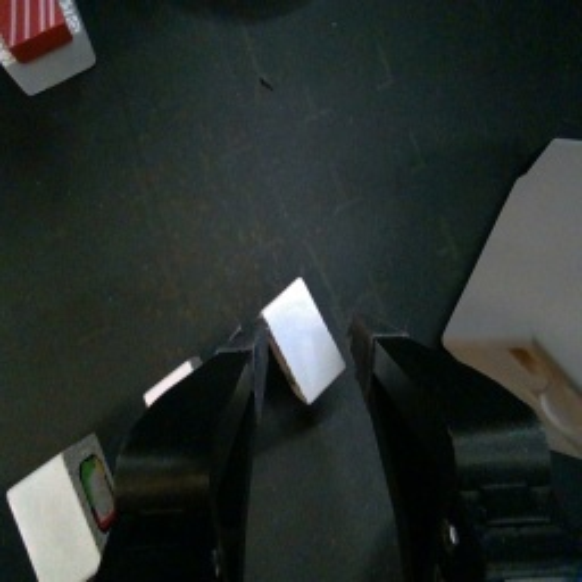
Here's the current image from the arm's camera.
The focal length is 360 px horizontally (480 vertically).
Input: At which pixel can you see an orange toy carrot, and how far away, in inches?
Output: This image doesn't seem to have an orange toy carrot in it.
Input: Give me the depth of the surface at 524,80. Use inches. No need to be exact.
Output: From where the picture was taken, the surface at 524,80 is about 9 inches away.
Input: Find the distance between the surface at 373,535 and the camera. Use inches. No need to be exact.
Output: The surface at 373,535 sits 7 inches from the camera.
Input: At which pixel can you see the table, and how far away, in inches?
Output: 273,183, 8 inches
